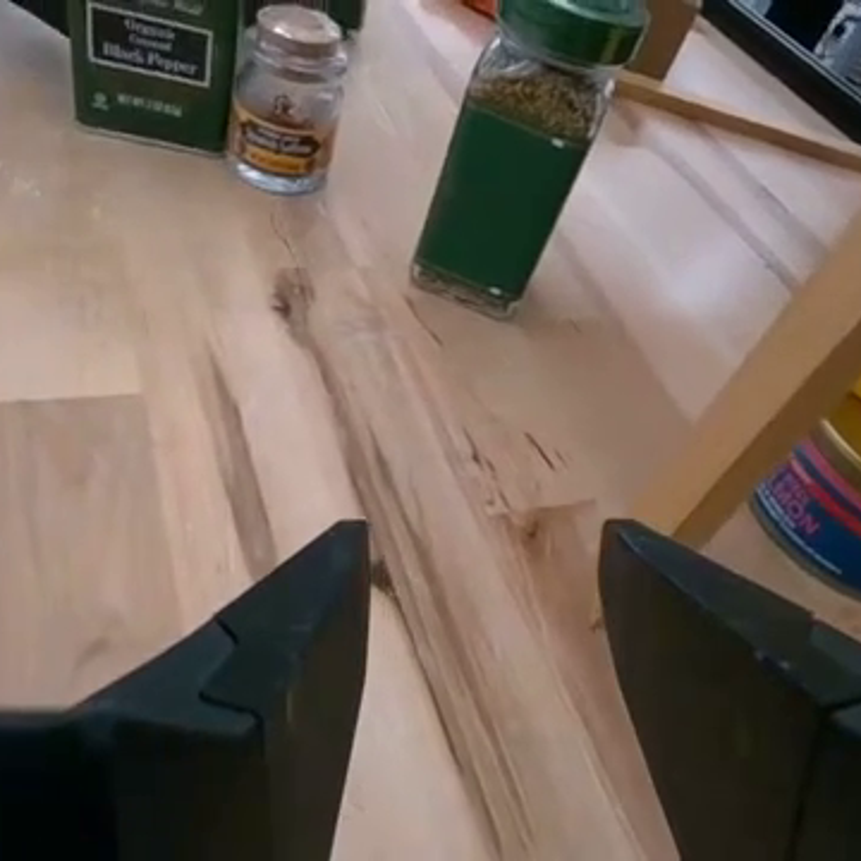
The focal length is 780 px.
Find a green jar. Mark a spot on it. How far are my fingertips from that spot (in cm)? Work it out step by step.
Where the fingertips would meet: at (492, 562), depth ≈ 10.9 cm
Green jar: at (558, 49), depth ≈ 22.2 cm
Forward = object depth − fingertip depth = 22.2 − 10.9 = 11.3 cm
Right of the fingertips ≈ 3.0 cm
Down from the fingertips ≈ -12.8 cm
Total distance = √(forward² + right² + down²) = √(11.3² + 3.0² + (-12.8)²) = 17.3 cm
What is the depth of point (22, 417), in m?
0.204
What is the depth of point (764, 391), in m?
0.151
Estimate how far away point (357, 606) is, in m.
0.089
